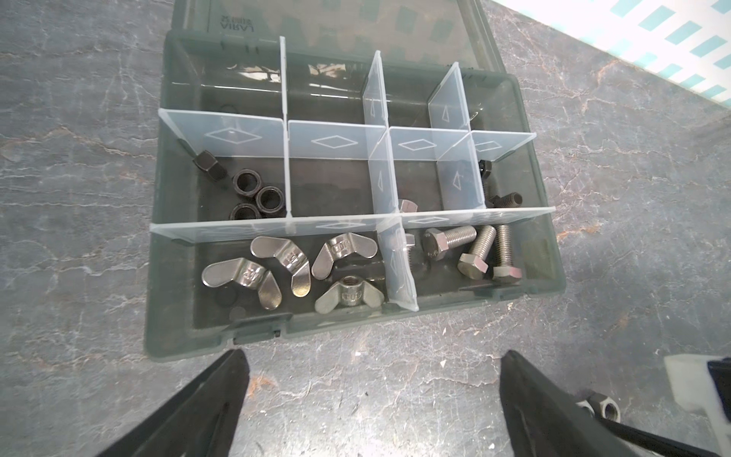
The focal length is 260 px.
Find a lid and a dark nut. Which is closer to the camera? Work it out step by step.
Lid: at (417, 31), depth ≈ 29.7 cm
Dark nut: at (247, 179), depth ≈ 20.4 cm
Comparison: 20.4 < 29.7
Closer to the camera: dark nut
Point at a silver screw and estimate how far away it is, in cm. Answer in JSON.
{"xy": [506, 273], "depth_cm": 23.1}
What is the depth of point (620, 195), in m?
0.33
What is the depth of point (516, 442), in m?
0.08
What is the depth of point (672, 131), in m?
0.40
